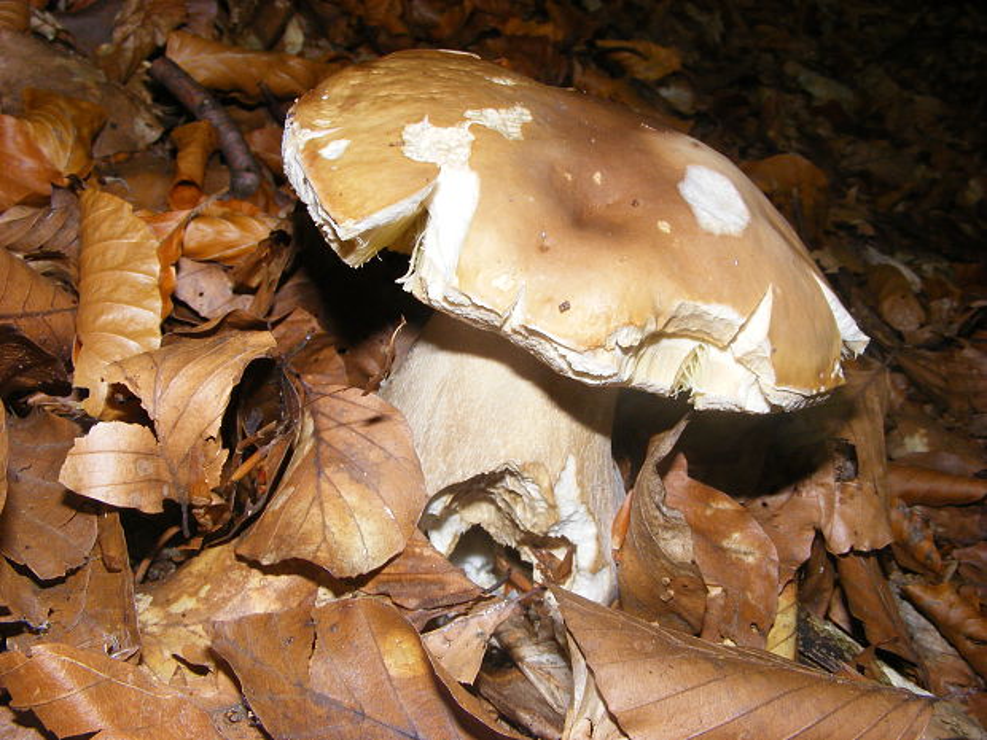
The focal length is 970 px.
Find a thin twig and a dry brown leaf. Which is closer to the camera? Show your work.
Thin twig: at (217, 120), depth ≈ 32.9 cm
Dry brown leaf: at (113, 292), depth ≈ 24.1 cm
Compare the depths: 24.1 < 32.9
Answer: dry brown leaf
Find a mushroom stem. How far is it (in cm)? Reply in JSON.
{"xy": [511, 451], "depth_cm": 23.6}
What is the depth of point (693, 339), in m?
0.209
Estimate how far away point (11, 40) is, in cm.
31.4
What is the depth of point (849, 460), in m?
0.294
